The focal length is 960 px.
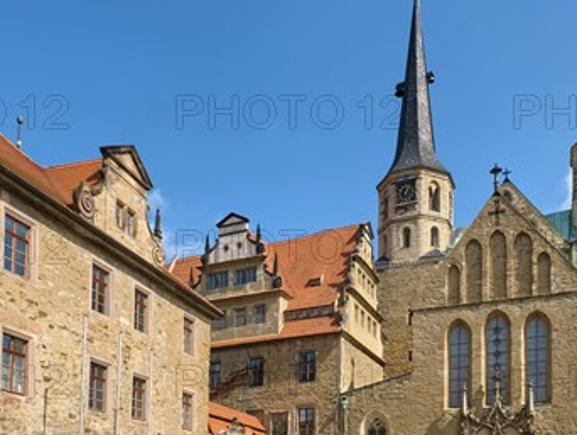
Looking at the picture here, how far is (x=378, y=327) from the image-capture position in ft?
173

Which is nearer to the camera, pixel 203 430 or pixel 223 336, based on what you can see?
pixel 203 430

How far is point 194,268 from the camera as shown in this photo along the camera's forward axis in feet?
167

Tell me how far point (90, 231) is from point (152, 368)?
6029mm

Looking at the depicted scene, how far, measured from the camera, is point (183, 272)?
2077 inches

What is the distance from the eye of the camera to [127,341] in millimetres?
29370

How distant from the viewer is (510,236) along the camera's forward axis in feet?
143

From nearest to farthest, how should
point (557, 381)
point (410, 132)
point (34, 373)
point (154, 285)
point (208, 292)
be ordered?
point (34, 373)
point (154, 285)
point (557, 381)
point (208, 292)
point (410, 132)

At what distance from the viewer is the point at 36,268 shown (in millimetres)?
24643

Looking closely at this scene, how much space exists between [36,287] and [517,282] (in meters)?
24.9

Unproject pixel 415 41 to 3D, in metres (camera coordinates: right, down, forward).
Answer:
(8.84, -12.23, 65.88)

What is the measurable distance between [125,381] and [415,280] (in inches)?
1122

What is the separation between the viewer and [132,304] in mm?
29961

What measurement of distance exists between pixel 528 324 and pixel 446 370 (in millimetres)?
4248

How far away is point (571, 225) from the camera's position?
58.7 m

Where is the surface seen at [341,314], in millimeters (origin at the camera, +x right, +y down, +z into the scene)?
(2478, 4507, 44472)

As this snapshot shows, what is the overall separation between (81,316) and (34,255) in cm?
276

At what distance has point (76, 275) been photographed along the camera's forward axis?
87.2 ft

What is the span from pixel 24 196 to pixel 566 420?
25.3 meters

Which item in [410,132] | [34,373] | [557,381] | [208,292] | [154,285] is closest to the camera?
[34,373]

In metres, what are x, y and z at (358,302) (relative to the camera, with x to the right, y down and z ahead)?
(3.49, 4.23, 47.51)

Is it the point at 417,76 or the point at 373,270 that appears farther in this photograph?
the point at 417,76
